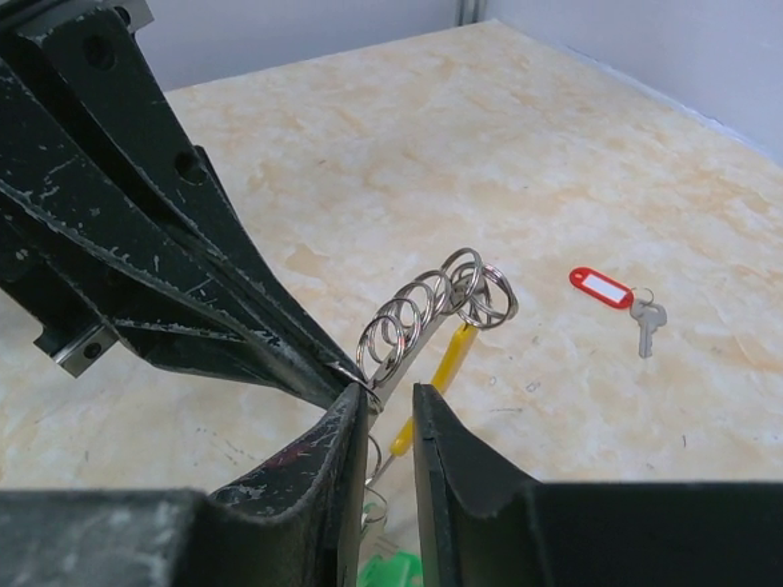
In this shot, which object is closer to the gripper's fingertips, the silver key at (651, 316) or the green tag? green tag
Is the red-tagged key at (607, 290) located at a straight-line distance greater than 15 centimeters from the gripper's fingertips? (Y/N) Y
